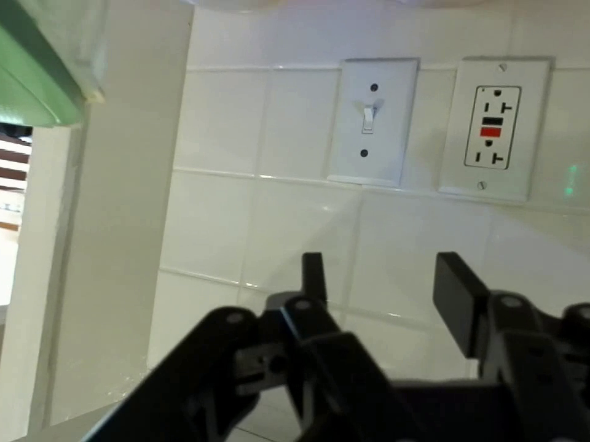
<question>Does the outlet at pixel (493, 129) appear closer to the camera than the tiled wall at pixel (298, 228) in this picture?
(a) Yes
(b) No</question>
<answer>(a)</answer>
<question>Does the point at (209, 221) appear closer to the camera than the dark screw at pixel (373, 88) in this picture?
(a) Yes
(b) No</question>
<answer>(b)</answer>
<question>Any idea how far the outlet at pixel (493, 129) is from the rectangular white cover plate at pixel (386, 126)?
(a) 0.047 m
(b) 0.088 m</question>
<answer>(b)</answer>
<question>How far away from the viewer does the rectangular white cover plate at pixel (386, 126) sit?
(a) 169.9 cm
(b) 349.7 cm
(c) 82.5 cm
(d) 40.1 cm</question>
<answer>(d)</answer>
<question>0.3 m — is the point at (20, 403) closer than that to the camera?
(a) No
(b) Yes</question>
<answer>(a)</answer>
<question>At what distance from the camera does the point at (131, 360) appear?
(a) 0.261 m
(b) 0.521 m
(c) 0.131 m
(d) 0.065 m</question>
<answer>(b)</answer>
